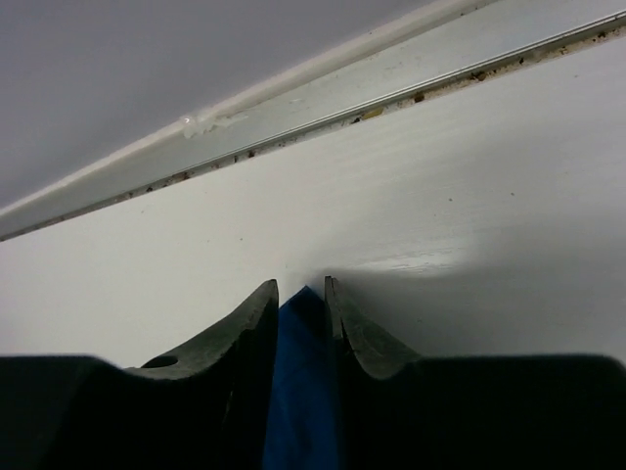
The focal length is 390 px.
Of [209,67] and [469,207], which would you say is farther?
[209,67]

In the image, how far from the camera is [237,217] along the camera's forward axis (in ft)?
0.603

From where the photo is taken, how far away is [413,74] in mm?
137

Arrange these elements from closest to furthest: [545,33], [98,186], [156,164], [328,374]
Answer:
1. [545,33]
2. [328,374]
3. [156,164]
4. [98,186]

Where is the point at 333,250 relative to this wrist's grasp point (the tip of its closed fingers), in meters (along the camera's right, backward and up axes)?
(0.012, -0.005, 0.014)

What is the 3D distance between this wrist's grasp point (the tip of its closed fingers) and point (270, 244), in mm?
32

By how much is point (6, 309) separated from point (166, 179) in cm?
26.9

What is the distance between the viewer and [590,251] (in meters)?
0.106

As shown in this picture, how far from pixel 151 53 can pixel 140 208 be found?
0.104 m

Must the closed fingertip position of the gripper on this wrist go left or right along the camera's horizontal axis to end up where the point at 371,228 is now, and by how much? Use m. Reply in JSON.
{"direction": "right", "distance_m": 0.026}

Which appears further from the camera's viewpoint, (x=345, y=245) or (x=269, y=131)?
(x=269, y=131)

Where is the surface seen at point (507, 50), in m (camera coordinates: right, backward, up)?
(0.060, -0.119, 0.058)

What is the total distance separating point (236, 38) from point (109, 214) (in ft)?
0.527

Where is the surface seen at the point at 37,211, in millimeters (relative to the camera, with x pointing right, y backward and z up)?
(-233, -321, 23)

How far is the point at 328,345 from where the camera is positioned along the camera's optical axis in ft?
0.454

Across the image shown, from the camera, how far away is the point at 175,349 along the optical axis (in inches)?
3.36

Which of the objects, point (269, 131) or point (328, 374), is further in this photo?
point (269, 131)

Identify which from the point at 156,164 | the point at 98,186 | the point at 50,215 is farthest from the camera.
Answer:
the point at 50,215

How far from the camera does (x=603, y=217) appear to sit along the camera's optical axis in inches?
4.10

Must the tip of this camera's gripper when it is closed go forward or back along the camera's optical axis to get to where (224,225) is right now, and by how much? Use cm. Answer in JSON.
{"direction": "forward", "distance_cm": 4.0}

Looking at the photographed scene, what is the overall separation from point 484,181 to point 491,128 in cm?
1.7

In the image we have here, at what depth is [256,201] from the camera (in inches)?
6.94

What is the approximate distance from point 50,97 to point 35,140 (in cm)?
6.2

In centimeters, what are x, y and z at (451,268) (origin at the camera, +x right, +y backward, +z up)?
(4.5, -12.7, -1.0)

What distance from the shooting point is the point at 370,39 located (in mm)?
144

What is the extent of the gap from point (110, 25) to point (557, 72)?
0.148 meters

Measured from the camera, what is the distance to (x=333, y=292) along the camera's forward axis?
5.14 inches
